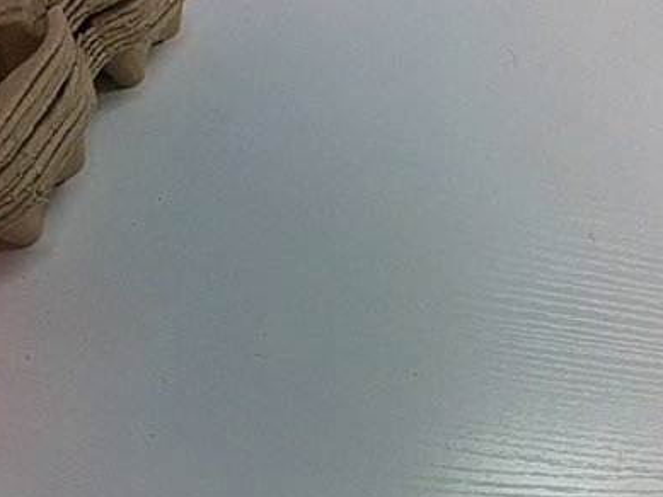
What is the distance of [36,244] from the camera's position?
10.07 inches

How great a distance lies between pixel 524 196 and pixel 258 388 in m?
0.149

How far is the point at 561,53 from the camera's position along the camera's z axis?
0.315 m

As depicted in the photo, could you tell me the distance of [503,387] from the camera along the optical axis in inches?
8.49

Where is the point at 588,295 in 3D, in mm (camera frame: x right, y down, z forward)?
(112, 20, 235)

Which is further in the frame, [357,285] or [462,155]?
[462,155]

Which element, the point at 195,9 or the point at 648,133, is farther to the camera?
the point at 195,9

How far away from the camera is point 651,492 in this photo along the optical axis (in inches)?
7.46

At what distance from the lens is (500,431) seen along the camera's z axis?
0.206 meters

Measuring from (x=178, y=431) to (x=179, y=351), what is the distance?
0.033 meters

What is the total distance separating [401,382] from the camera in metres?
0.218

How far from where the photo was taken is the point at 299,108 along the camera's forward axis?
0.962 feet

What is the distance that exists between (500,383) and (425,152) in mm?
118

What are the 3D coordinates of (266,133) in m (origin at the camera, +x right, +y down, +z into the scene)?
(-0.032, -0.057, 0.285)

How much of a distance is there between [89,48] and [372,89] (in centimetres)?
14.5

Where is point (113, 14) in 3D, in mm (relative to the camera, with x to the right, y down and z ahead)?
(-104, -113, 250)

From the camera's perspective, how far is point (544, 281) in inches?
9.40

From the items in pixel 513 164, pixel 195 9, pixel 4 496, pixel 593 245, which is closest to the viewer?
pixel 4 496

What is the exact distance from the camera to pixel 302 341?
0.228m

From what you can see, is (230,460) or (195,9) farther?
(195,9)

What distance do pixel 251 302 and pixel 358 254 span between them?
1.96 inches

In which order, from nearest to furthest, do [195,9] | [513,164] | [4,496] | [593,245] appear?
[4,496]
[593,245]
[513,164]
[195,9]

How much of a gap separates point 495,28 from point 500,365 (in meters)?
0.212
